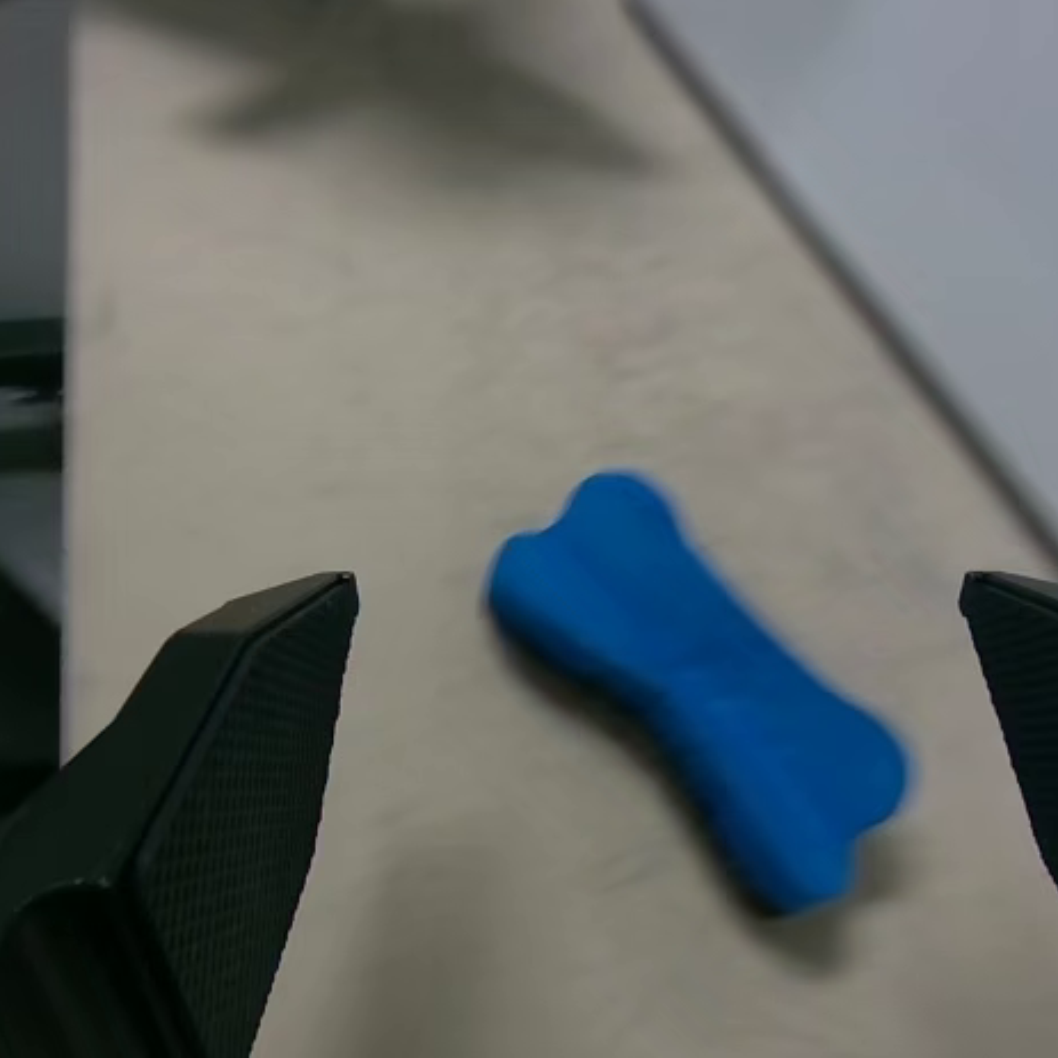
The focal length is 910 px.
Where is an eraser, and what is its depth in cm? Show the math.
Pixel: (700, 723)
Edges: (550, 525), (855, 847)
Apparent span = sqrt((855 - 550)^2 + (847 - 525)^2) = 444 px
Real span: about 7.4 cm
Distance from the camera = focal length * real span / apparent span = 910 * 7.4 / 444 = 15.2 cm
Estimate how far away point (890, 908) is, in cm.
14.7
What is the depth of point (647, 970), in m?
0.139
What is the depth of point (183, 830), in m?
0.061
